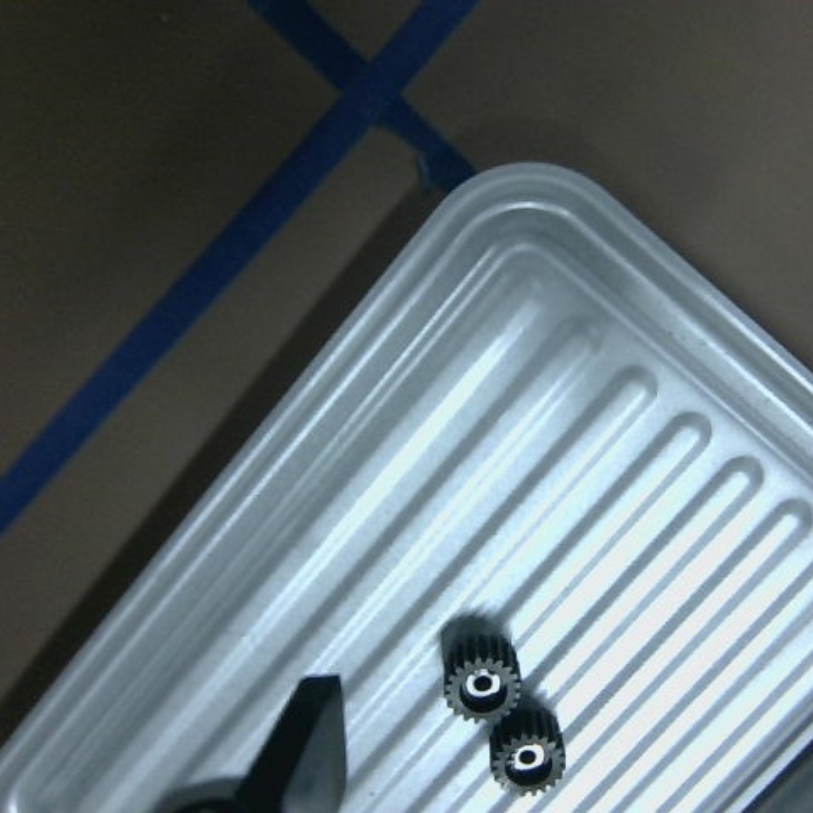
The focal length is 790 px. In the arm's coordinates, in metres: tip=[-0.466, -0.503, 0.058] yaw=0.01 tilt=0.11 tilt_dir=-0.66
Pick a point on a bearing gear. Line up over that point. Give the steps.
Bearing gear: pixel (525, 741)
Where the gripper would land: (542, 569)
Offset right in the picture ≈ -0.007 m
Offset up in the picture ≈ -0.047 m
Picture right, in the arm's axes = (cos(yaw), sin(yaw)) = (cos(0.01), sin(0.01)) = (1.000, 0.010)
Picture up, in the arm's axes = (-sin(yaw), cos(yaw)) = (-0.010, 1.000)
Move = offset right × picture right + offset up × picture up = -0.007 × (1.000, 0.010) + (-0.047) × (-0.010, 1.000) = (-0.007, -0.047) m
New position = tip + move = (-0.466, -0.503) + (-0.007, -0.047) = (-0.473, -0.550) m
Length of the move = √((-0.007)² + (-0.047)²) = 0.048 m
Already lined up (within 0.02 m)? 0.048 ≥ 0.02, so no
